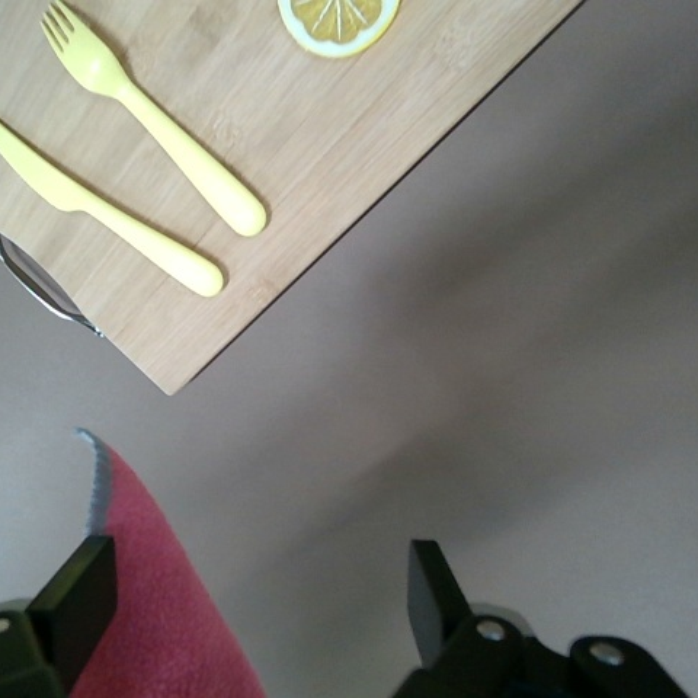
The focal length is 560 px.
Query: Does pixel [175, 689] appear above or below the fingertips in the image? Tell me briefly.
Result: Pixel [175, 689] appears below the fingertips in the image.
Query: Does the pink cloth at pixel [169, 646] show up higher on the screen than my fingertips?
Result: No.
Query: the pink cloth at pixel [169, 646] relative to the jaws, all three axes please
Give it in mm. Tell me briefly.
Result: About 23 millimetres left, 12 millimetres down and 24 millimetres back.
